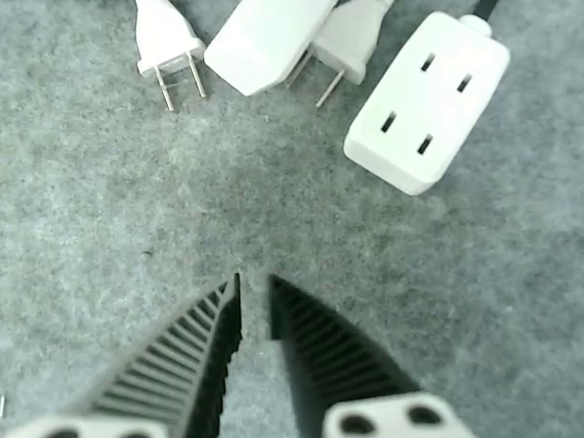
Of the spot at [29, 265] and the outlet block at [426, 104], the one farther from the camera is the spot at [29, 265].
Of the pair the spot at [378, 356] and the spot at [301, 237], the one farther out is the spot at [301, 237].
The outlet block at [426, 104] and the loose plug at [163, 33] sit about seven centimetres from each other.
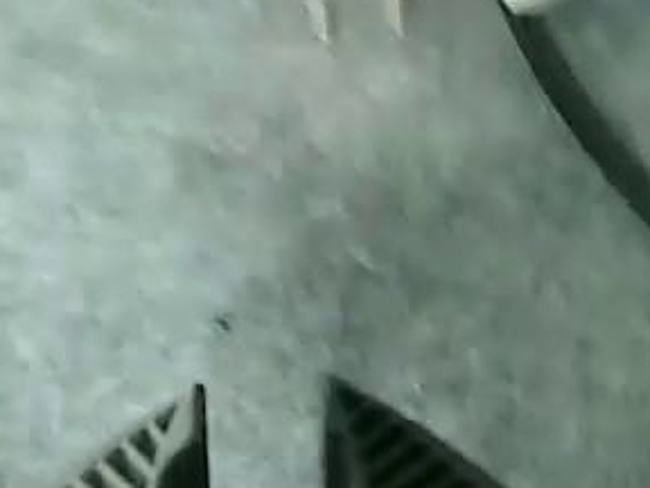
The spot at [244, 369] and the spot at [517, 199] sit about four centimetres from each other.
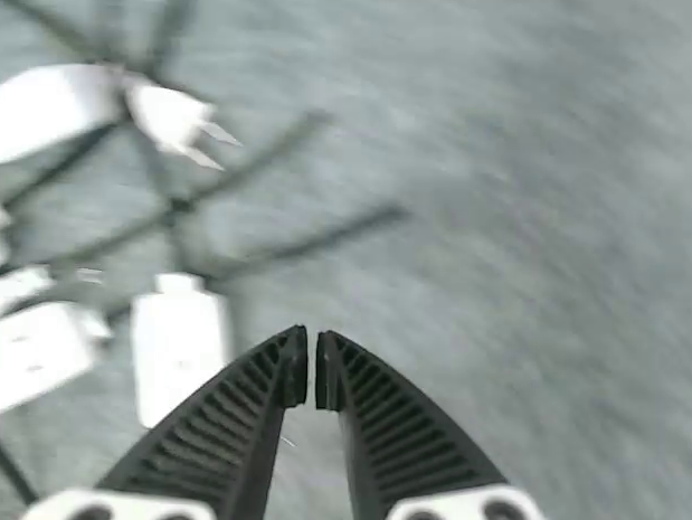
The spot at [585, 175] and the lone socket at [182, 352] sit about eighteen centimetres from each other.
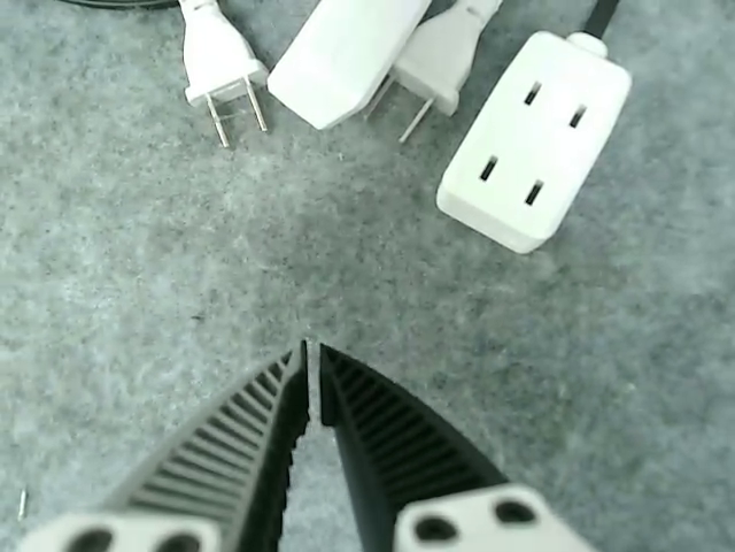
The grey desk at [138, 253] and the spot at [727, 32] sit about fifteen centimetres from each other.
